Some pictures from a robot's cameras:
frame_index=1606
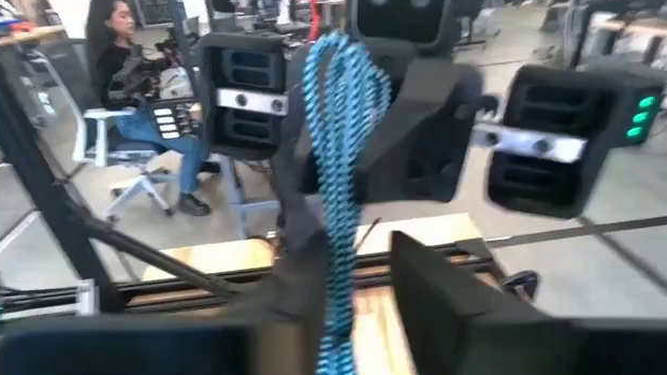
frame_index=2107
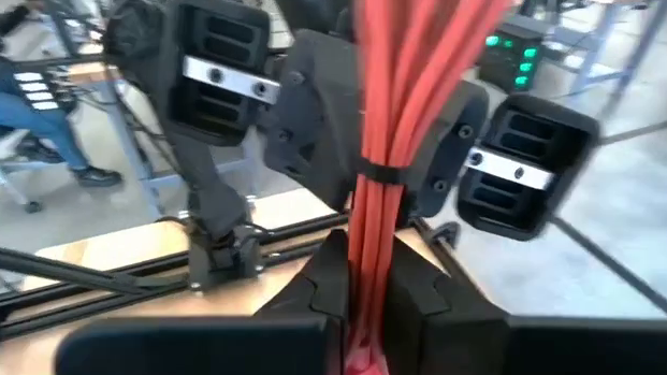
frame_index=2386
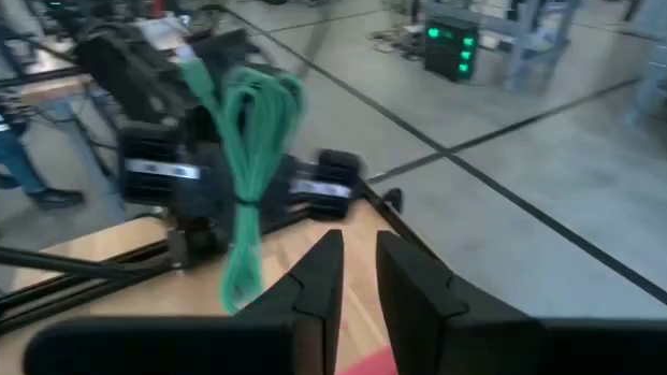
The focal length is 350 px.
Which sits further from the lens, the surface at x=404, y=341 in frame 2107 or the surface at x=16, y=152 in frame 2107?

From the camera's viewpoint, the farther of the surface at x=16, y=152 in frame 2107 and the surface at x=404, y=341 in frame 2107 is the surface at x=16, y=152 in frame 2107.

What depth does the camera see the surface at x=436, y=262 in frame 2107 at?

Looking through the camera, the surface at x=436, y=262 in frame 2107 is about 0.629 m away.

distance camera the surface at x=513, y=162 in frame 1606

The image puts the surface at x=513, y=162 in frame 1606 at a depth of 0.165 m.

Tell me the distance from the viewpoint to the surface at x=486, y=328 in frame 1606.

The image puts the surface at x=486, y=328 in frame 1606 at a depth of 0.056 m.

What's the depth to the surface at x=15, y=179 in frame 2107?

From where the picture was taken, the surface at x=15, y=179 in frame 2107 is about 2.264 m away.

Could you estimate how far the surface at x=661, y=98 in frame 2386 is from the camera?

The z-distance from the camera to the surface at x=661, y=98 in frame 2386 is 2.509 m.

